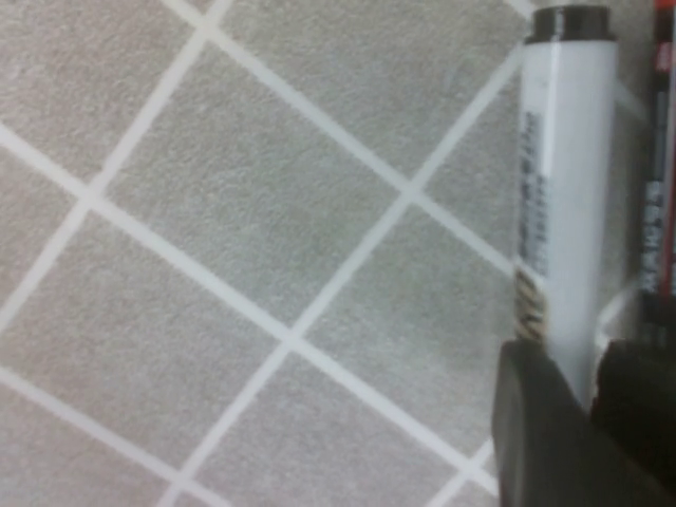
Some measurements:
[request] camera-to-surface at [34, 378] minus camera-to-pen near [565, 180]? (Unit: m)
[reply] 0.032
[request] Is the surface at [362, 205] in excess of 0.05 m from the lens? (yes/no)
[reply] yes
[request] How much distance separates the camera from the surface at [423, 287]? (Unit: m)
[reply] 0.133
